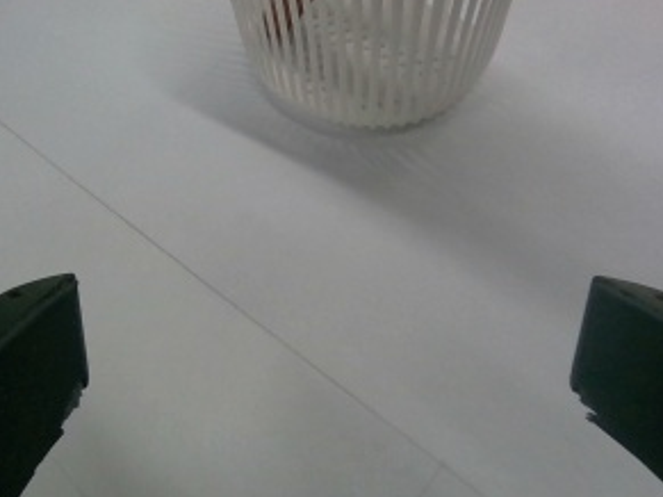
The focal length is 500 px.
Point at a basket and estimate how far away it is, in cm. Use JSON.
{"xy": [370, 53], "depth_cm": 19.8}
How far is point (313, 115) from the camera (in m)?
0.251
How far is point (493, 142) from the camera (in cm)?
22.8
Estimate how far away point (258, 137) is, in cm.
25.1
